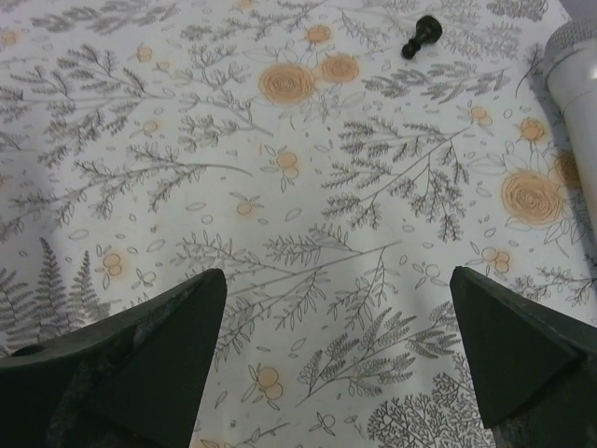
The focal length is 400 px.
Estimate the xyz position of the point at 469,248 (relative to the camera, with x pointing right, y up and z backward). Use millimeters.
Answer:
(101, -15, -229)

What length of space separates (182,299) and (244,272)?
114 millimetres

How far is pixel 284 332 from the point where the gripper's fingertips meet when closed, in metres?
0.078

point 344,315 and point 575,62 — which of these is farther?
point 575,62

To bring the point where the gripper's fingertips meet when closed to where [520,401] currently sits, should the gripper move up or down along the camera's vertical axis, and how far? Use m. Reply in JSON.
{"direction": "down", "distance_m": 0.022}

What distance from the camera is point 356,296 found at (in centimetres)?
22.0

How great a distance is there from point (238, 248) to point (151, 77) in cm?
14.8

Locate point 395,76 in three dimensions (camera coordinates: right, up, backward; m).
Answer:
(0.071, 0.108, -0.290)

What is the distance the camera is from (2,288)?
231 mm

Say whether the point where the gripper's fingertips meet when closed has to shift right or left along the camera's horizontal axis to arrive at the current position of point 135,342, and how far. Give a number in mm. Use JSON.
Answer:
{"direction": "left", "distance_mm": 49}

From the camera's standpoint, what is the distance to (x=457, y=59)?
296 millimetres

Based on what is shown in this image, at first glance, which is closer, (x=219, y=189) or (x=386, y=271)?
(x=386, y=271)

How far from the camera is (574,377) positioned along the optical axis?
0.222ft

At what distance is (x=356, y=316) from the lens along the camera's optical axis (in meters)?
0.215

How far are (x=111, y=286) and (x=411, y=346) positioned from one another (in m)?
0.165

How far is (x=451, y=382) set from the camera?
19.8 cm

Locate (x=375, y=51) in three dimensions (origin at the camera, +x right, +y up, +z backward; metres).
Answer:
(0.058, 0.130, -0.301)

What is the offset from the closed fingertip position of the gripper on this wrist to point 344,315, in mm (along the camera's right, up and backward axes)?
(11, -29, -67)

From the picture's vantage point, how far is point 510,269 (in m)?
0.222

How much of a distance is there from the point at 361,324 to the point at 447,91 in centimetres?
18.0

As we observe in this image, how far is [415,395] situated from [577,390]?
14.2 centimetres

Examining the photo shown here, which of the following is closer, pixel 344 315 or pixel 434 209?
pixel 344 315

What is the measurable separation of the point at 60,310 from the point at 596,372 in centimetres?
23.9

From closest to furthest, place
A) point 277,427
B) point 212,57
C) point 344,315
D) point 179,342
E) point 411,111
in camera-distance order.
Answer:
point 179,342 → point 277,427 → point 344,315 → point 411,111 → point 212,57

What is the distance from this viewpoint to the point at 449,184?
0.248 m

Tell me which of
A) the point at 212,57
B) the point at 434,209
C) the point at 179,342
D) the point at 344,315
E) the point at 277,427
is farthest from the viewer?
the point at 212,57

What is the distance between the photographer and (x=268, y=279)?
0.226 meters
